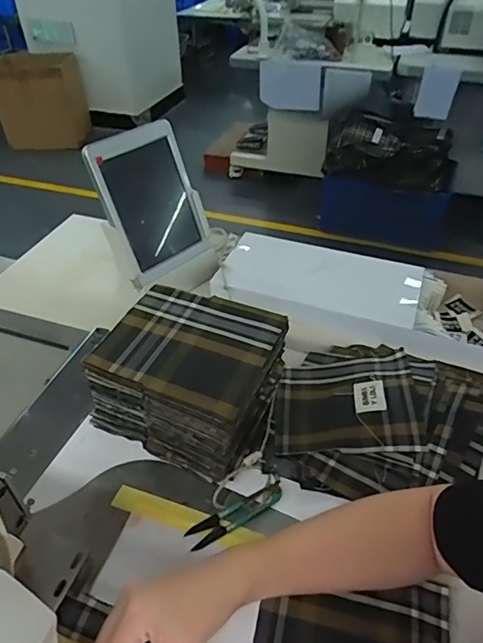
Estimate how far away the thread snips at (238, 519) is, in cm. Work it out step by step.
Opposite edges: (184, 537), (279, 483)
True size ~ 11.1 cm
Size in the image = sqrt((279 - 184)**2 + (537 - 483)**2) = 109 px
Focal length ~ 490 px
Distance from the camera = focal length * true size / size in the image = 490 * 11.1 / 109 = 49.9 cm
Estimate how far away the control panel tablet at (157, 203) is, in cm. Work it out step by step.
Opposite edges: (123, 132), (185, 290)
True size ~ 25.2 cm
Size in the image = sqrt((185 - 123)**2 + (290 - 132)**2) = 170 px
Distance from the camera = focal length * true size / size in the image = 490 * 25.2 / 170 = 72.6 cm
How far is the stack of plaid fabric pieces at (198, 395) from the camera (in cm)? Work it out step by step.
Opposite edges: (83, 359), (257, 432)
True size ~ 21.1 cm
Size in the image = sqrt((257 - 83)**2 + (432 - 359)**2) = 189 px
Distance from the camera = focal length * true size / size in the image = 490 * 21.1 / 189 = 54.7 cm
